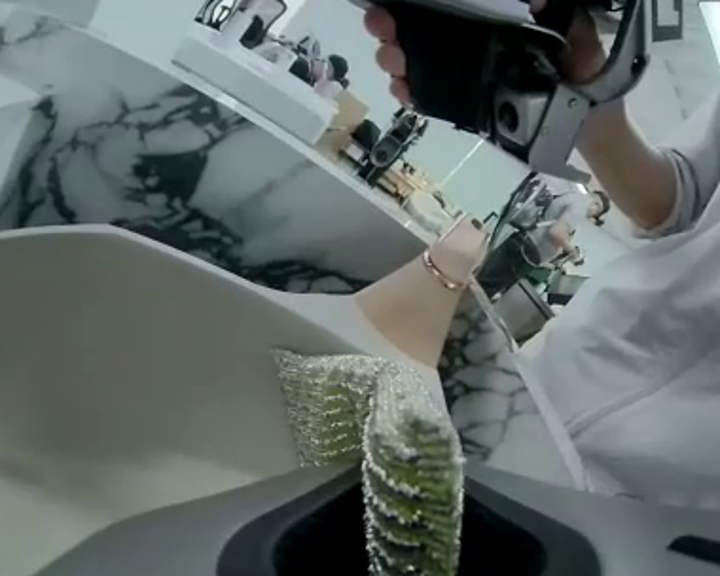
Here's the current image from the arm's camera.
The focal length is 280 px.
The point at x=309, y=112 lies at roughly 46.6 cm from the camera.
When the point at x=300, y=324 and the point at x=410, y=480 are compared by distance to the camera, the closer is the point at x=410, y=480.
A straight line from the point at x=309, y=112 to the point at x=300, y=324 would be 47.7 cm long.
The distance between the lens and the point at x=143, y=222 is 18.5 cm.
As the crow flies, the point at x=143, y=222 to the point at x=595, y=501 is 28.0 cm.
Relative to the camera, the point at x=254, y=559 sits at a depth of 4.7 cm.
Between the point at x=262, y=288 and the point at x=595, y=501, the greater distance from the camera belongs to the point at x=262, y=288.
